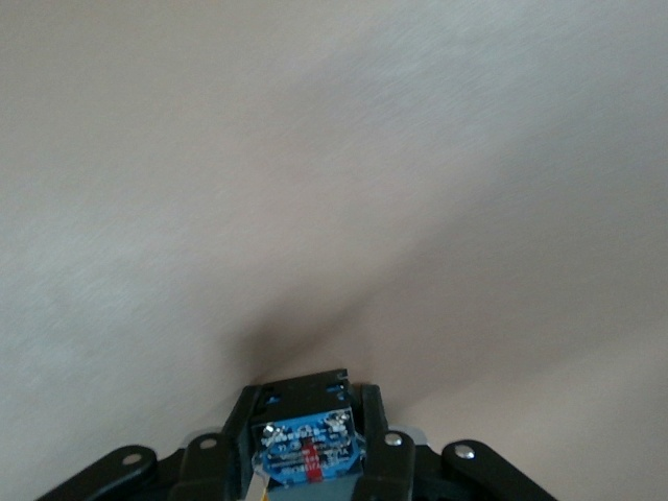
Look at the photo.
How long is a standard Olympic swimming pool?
50 metres
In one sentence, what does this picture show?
It shows a black gripper with a blue circuit board at its middle, in front of a plain pale surface with a soft shadow.
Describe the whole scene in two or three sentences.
A plain, pale greyish surface fills most of the view, with a soft dark shadow across it. At the bottom edge are the black parts of a gripper, with a small blue circuit board between them. Nothing else stands out on the surface.
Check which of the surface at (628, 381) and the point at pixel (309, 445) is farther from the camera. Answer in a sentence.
Between the surface at (628, 381) and the point at pixel (309, 445), the more distant from the lens is the surface at (628, 381).
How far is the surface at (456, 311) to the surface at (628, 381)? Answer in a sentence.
Measured point to point, the surface at (456, 311) and the surface at (628, 381) are 8.2 centimeters apart.
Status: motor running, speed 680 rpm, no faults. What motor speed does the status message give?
680 rpm
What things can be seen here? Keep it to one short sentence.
A black gripper with silver screws, a blue circuit board with a red mark, and a plain pale surface.
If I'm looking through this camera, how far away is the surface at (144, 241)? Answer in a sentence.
In this image, the depth of the surface at (144, 241) is roughly 14.1 centimeters.
